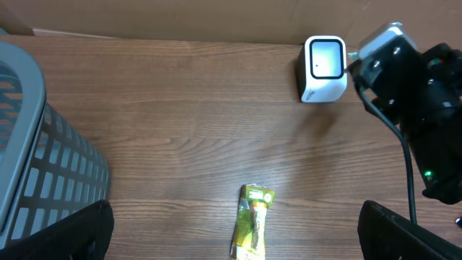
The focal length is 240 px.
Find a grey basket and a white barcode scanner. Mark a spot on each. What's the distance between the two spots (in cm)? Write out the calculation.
Grey basket: at (55, 175), depth ~ 25.9 cm
White barcode scanner: at (321, 61), depth ~ 48.5 cm
Gap across the image ~ 42.9 cm
Depth gap = 48.5 - 25.9 = 22.6 cm
Distance = sqrt(gap across the image**2 + depth gap**2) = sqrt(42.9**2 + 22.6**2) = 48.5 cm
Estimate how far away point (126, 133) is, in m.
0.486
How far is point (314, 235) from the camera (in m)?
0.436
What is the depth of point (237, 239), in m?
0.405
